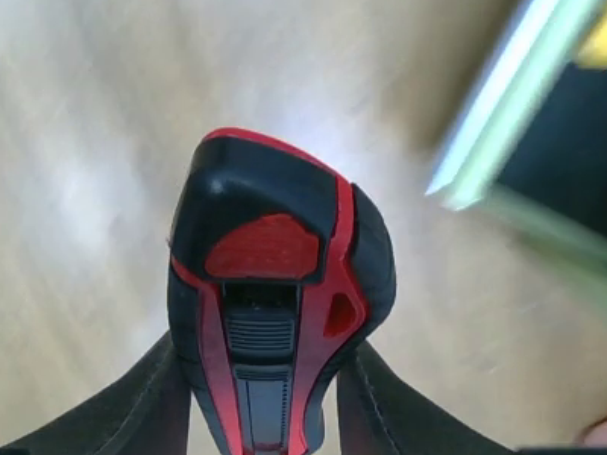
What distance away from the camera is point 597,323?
380 millimetres

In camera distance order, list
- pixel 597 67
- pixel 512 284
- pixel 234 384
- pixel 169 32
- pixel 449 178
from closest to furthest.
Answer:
pixel 234 384, pixel 449 178, pixel 169 32, pixel 597 67, pixel 512 284

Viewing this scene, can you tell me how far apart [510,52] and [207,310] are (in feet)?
0.613

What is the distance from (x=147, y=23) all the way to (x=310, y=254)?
22.2 cm

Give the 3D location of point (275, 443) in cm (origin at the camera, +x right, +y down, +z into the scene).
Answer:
(-0.8, 5.9, 16.0)

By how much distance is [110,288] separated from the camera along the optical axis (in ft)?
1.043

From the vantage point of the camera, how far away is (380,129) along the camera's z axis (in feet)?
1.018

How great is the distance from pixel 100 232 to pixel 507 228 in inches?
8.85

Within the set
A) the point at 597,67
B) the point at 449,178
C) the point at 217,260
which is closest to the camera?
the point at 217,260

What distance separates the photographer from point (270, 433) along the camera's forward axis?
0.152 m

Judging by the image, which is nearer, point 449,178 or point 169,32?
point 449,178

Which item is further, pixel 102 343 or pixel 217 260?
pixel 102 343

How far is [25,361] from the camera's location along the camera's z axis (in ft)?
1.068

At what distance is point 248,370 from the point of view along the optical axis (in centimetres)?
12.0

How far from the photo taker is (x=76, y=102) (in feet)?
0.924

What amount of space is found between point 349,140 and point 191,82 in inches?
3.30

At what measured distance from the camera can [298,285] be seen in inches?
3.74

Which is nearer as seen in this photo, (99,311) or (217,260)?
(217,260)

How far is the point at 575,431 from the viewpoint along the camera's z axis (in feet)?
1.354

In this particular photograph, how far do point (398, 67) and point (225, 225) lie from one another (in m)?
0.237

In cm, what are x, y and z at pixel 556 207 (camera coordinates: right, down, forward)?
(13.5, -1.1, 32.2)

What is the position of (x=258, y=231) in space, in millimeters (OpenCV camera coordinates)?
(-6, 1, 85)

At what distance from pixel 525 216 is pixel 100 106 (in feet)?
0.733
